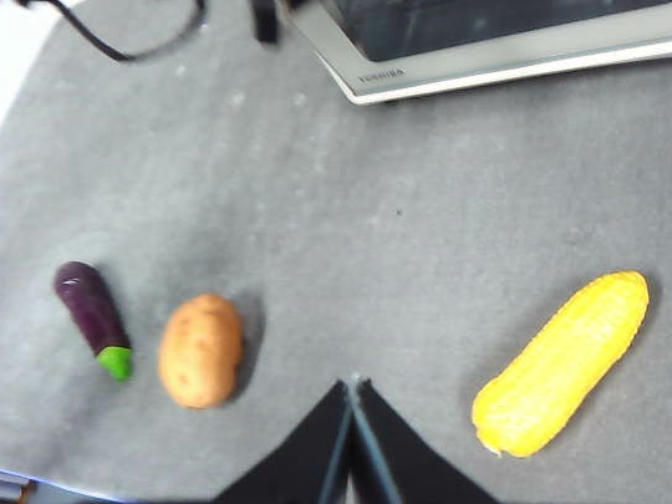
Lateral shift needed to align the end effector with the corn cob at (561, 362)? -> Estimate: 112 millimeters to the right.
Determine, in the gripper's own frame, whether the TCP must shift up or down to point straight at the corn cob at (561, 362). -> It's down.
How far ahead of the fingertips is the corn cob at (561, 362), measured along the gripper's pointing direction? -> 154 millimeters or so.
